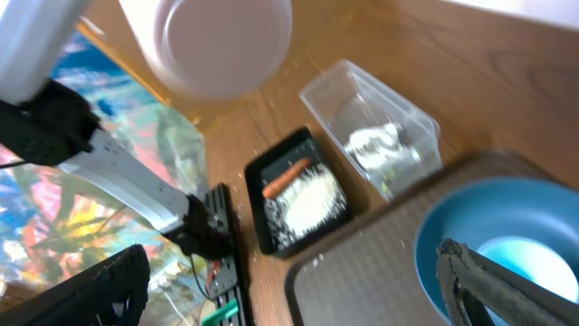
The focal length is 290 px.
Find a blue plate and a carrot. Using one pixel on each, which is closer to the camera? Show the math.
Blue plate: at (505, 207), depth ≈ 38.1 cm
Carrot: at (278, 185), depth ≈ 64.3 cm
Depths: 38.1 < 64.3
Closer to the camera: blue plate
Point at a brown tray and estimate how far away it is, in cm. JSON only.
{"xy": [353, 283], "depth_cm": 44.8}
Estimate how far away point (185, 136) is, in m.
1.070
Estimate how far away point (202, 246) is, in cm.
56.0
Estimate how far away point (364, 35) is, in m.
0.852
